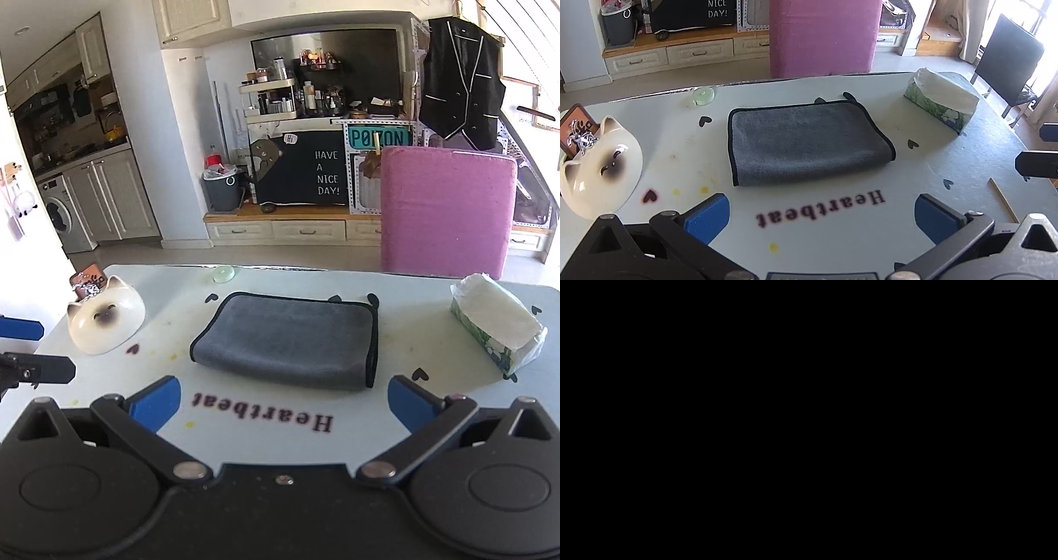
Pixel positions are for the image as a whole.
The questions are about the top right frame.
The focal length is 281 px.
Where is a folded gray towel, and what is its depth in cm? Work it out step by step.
Position in the image: (807, 144)
Edges: (727, 152), (879, 128)
Size in pixels = sqrt((879 - 727)^2 + (152 - 128)^2) = 154 px
True size: about 30.0 cm
Depth = focal length * true size / size in pixels = 281 * 30.0 / 154 = 54.7 cm
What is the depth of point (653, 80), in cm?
170.2
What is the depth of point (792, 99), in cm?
62.9
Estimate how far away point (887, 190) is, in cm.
49.4
